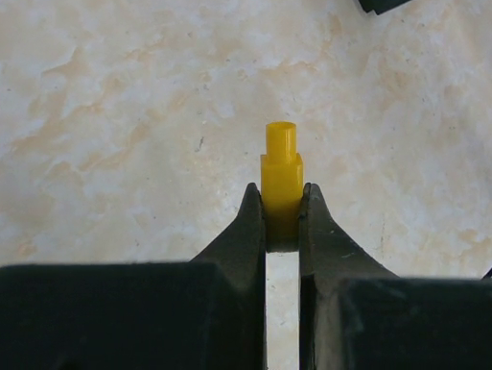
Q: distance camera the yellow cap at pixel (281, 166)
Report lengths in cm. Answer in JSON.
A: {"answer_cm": 12.3}
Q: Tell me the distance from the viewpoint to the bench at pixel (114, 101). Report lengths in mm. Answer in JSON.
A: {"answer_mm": 258}
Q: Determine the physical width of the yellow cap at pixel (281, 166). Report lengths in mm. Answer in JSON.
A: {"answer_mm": 13}
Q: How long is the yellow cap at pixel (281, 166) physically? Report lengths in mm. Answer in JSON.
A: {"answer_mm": 39}
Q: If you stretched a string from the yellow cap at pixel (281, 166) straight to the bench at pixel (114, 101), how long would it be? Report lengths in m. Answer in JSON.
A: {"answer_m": 0.174}
